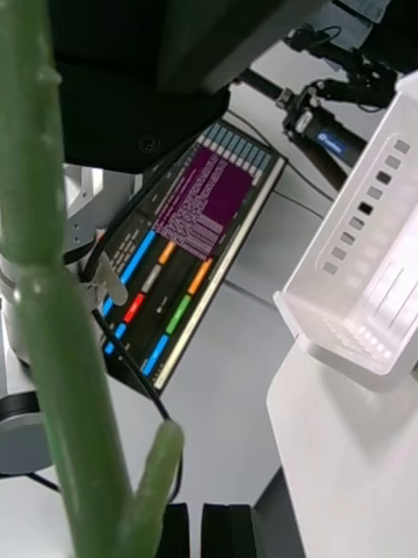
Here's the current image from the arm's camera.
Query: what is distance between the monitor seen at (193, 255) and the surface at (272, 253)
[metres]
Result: Approx. 0.47 m.
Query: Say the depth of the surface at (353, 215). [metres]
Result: Approx. 0.77 m.
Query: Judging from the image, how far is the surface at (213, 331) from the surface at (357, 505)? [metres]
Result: Approx. 1.89 m.
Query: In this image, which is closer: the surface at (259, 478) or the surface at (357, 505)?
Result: The surface at (357, 505).
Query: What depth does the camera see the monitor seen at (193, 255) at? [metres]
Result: Approx. 2.04 m.
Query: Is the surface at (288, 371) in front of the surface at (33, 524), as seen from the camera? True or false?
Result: True.
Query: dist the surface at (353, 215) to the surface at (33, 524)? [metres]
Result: Approx. 2.37 m.
